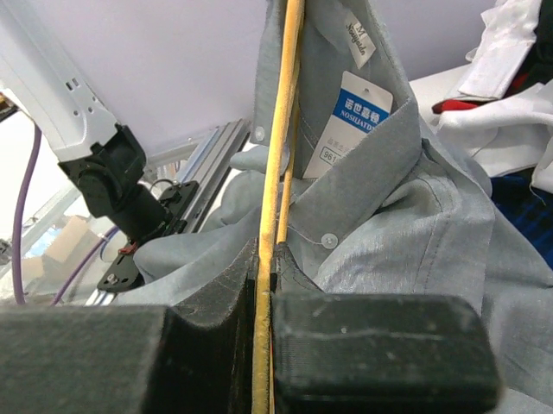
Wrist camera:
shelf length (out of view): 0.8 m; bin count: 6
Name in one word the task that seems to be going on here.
Sorting
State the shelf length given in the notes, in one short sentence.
The shelf length is given as 0.8 m.
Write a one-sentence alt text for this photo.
A dark two-fingered gripper is positioned over a grey garment with a printed tag, with other clothes to the right and robotic equipment to the left.
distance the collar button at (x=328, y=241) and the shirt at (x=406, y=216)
about 5.4cm
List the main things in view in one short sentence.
In view are a grey buttoned garment, a blue-and-white tag, dark gripper fingers with yellow edges, other folded clothes, a purple cable, and white and black machinery.
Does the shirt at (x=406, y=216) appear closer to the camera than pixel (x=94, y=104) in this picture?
yes
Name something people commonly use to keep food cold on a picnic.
A cooler with ice packs
